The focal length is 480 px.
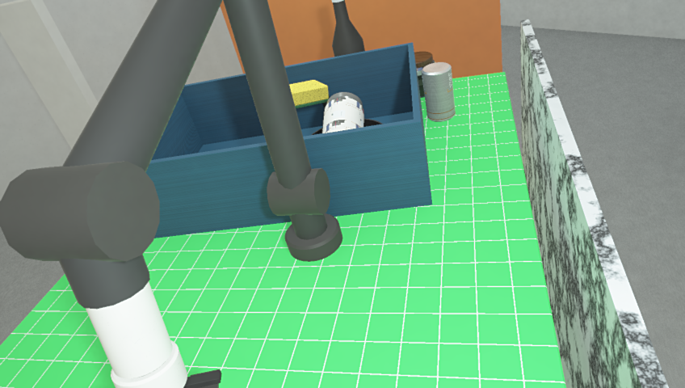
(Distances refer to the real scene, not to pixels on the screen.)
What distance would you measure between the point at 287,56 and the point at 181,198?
3.018ft

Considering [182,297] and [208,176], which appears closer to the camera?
[182,297]

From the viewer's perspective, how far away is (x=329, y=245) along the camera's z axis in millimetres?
806

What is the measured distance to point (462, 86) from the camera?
1257mm

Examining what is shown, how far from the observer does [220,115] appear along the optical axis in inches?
49.01

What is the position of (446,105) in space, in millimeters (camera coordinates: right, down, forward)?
(236, -201, 1096)

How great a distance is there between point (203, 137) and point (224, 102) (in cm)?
12.9

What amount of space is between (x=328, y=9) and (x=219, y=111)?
57.4 centimetres

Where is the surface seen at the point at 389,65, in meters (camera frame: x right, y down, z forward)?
(0.111, -0.300, 1.130)

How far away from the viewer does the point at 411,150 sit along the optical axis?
2.665ft

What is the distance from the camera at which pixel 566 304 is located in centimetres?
77.0

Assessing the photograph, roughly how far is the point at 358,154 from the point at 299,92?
0.924 feet

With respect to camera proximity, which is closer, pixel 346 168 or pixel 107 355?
pixel 107 355

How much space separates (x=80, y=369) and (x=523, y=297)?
661 millimetres

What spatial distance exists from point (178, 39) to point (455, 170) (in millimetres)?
625

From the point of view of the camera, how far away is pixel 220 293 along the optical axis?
0.803 metres

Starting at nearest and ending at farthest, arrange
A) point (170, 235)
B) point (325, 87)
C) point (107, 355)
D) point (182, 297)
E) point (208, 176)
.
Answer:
point (107, 355), point (182, 297), point (208, 176), point (170, 235), point (325, 87)

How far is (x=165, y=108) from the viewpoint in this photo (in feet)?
1.410

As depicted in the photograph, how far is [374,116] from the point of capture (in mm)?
1209

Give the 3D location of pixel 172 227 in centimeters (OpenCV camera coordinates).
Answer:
(-33.9, 6.7, 96.0)

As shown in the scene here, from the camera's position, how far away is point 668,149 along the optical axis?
214.7 cm

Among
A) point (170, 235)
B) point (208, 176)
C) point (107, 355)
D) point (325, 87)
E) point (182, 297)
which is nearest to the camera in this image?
point (107, 355)
